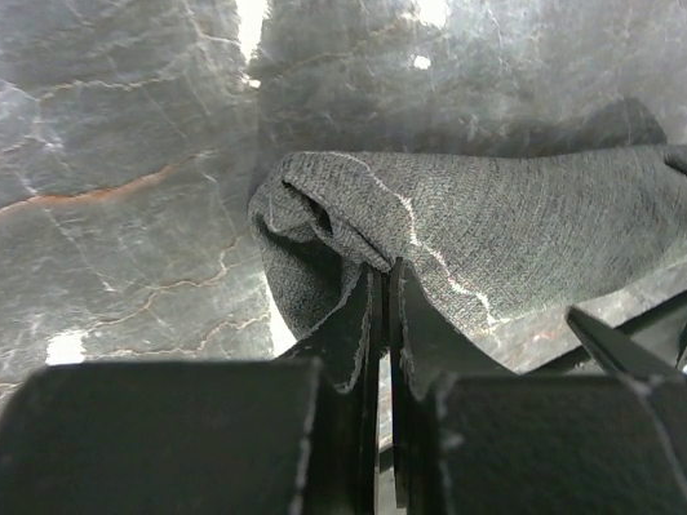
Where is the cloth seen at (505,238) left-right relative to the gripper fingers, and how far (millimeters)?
Right: 39 mm
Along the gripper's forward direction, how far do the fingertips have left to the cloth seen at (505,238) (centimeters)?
2.0 cm
